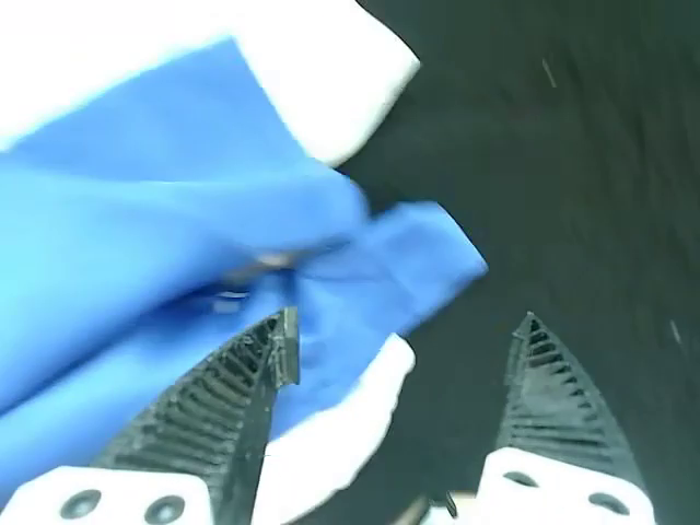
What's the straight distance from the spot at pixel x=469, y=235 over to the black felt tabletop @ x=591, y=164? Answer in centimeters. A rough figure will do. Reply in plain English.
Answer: Straight-line distance, the spot at pixel x=469, y=235 to the black felt tabletop @ x=591, y=164: 7 cm.
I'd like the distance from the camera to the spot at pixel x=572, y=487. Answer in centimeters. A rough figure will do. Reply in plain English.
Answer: As far as I can tell, the spot at pixel x=572, y=487 is 8 cm from the camera.
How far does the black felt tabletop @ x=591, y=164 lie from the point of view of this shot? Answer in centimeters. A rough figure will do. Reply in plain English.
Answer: From the viewpoint of this photo, the black felt tabletop @ x=591, y=164 is 24 cm away.
